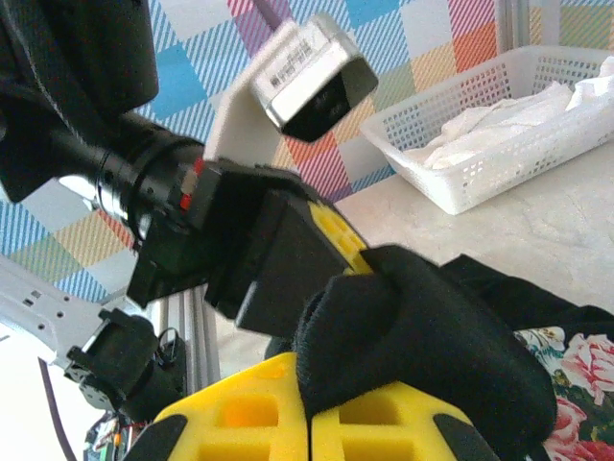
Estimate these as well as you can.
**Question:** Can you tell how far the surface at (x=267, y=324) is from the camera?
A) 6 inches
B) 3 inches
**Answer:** A)

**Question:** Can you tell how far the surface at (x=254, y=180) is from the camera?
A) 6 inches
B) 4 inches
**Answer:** A)

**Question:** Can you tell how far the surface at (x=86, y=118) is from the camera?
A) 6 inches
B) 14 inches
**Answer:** A)

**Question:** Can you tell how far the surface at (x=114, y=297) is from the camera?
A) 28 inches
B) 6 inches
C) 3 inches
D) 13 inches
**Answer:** A)

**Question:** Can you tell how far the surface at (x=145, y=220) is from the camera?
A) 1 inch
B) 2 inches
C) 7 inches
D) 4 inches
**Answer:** C)

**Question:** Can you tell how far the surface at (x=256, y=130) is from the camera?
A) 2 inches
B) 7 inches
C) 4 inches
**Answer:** B)

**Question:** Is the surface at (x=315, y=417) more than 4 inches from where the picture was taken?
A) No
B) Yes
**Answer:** A)

